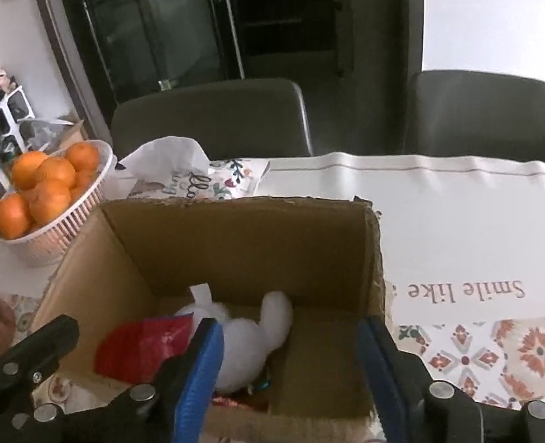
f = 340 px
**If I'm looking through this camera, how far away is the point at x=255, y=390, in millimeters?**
It's about 279 mm away.

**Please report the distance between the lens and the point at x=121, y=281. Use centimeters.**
Around 31.1 cm.

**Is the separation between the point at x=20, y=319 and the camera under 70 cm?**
Yes

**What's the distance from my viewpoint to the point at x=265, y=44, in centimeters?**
That's 288.6 cm.

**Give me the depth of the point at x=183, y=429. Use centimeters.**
Somewhere near 6.9 cm.

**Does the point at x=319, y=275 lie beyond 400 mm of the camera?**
No

